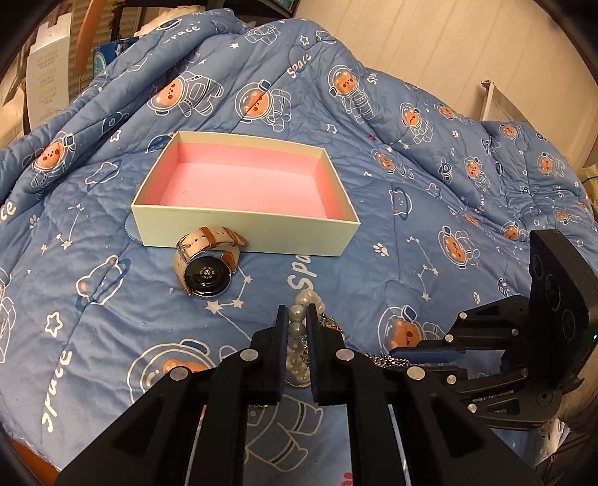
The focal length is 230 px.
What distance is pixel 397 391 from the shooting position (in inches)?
2.46

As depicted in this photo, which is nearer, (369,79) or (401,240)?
(401,240)

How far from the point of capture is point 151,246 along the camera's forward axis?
18.1cm

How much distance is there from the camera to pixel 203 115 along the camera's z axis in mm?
286

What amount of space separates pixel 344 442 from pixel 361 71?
0.624 m

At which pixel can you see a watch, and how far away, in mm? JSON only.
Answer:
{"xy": [207, 265], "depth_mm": 187}

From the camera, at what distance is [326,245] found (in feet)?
0.719

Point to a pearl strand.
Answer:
(296, 329)

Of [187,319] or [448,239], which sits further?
[448,239]

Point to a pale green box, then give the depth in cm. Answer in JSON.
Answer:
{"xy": [239, 228], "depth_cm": 18.3}

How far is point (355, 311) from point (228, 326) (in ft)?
0.370

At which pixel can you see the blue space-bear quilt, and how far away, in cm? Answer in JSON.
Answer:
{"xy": [411, 209], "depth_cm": 33.7}

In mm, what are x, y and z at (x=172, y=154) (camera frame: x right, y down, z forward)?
(-152, -116, 228)

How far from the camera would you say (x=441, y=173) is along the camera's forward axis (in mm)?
468

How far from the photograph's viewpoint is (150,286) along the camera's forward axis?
0.516 feet

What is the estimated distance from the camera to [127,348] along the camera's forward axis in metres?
0.119

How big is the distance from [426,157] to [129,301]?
0.606 metres

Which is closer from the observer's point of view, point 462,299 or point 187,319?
point 187,319

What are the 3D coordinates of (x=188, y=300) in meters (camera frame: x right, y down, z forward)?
(-0.087, 0.039, 0.163)

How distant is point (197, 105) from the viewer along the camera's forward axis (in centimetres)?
27.1

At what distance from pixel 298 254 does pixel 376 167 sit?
302mm
